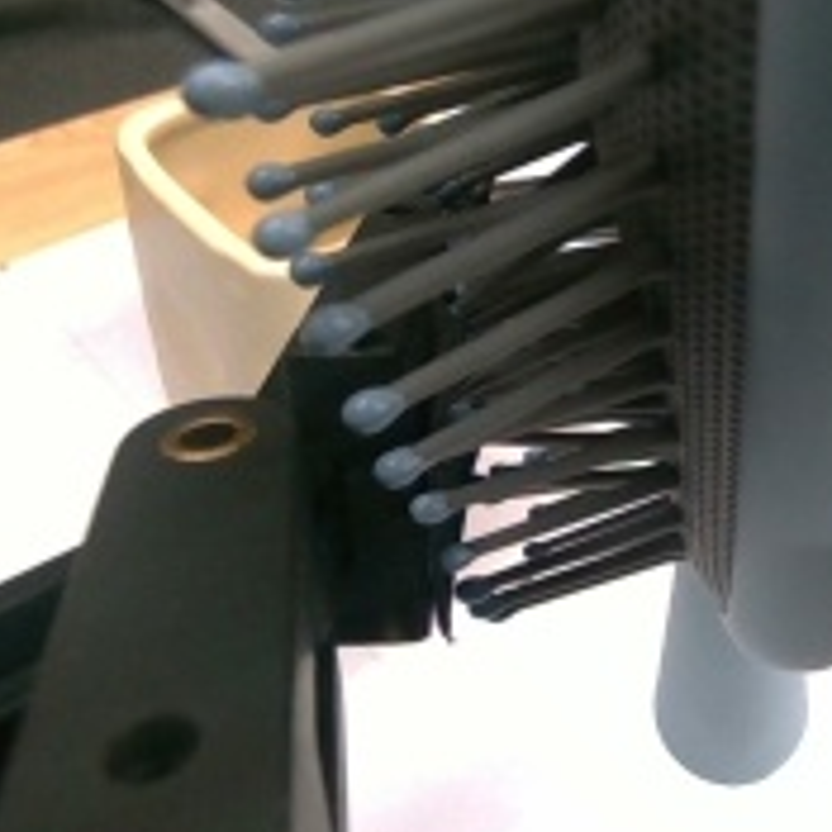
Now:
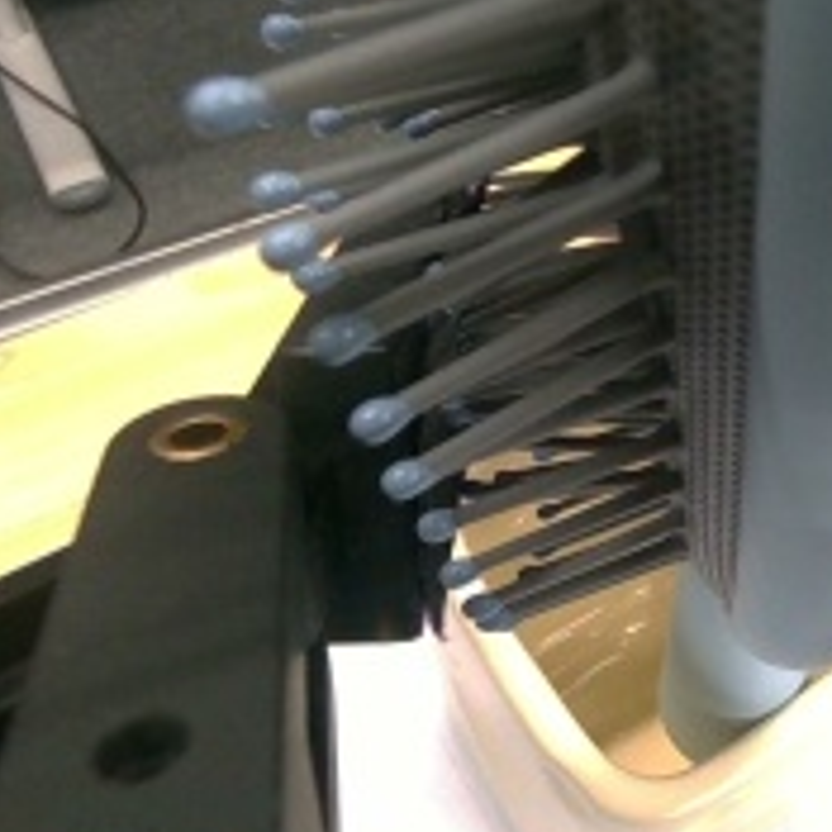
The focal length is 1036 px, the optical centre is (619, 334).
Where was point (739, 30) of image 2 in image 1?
on the gripper
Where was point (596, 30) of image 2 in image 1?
on the gripper
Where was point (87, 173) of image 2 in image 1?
out of view
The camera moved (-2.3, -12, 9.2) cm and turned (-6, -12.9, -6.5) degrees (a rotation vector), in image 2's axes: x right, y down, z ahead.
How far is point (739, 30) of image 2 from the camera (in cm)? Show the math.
Same point in image 1: it moves with the camera, so can't triangulate
Depth by eye ≈ 5.7 cm
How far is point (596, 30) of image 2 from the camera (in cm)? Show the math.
Same point in image 1: it moves with the camera, so can't triangulate
Depth by eye ≈ 6.9 cm
